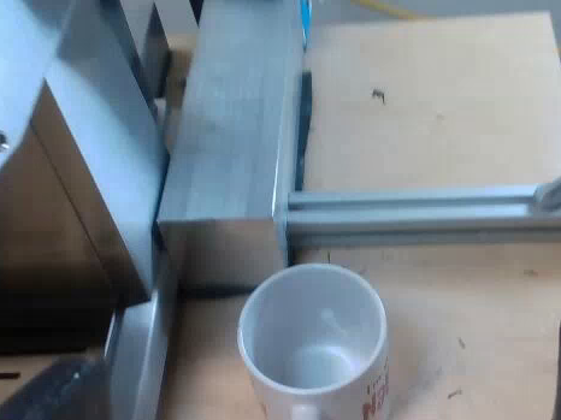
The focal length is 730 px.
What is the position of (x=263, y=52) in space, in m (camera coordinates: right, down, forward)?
(-0.013, -0.119, 0.559)

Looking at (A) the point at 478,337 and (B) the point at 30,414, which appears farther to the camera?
(A) the point at 478,337

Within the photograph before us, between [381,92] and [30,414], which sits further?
[381,92]

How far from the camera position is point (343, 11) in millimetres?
1208

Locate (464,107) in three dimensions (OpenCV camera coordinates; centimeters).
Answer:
(15.0, -8.4, 59.9)

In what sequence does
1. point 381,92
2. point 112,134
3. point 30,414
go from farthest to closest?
1. point 381,92
2. point 112,134
3. point 30,414

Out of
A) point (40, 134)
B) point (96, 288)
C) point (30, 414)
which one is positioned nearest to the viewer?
point (30, 414)

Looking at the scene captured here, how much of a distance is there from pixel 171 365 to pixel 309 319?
10.9cm

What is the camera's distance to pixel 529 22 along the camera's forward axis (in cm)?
65.4

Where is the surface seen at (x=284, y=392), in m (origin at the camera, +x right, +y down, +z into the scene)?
(0.002, 0.092, 0.368)

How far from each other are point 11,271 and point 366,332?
22.0 cm

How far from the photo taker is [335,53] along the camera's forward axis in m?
0.662

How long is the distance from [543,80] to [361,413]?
35.0cm

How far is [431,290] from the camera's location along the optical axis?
0.498 metres

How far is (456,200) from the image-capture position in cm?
50.5

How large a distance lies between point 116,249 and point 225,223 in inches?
2.74

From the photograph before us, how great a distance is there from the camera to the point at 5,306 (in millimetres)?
471

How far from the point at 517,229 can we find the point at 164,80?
329 millimetres

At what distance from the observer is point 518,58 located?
2.055 ft

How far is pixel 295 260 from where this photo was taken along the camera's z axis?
0.526 metres

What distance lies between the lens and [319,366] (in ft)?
1.481

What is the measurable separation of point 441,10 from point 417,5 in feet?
0.131

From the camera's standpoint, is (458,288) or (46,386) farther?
(458,288)
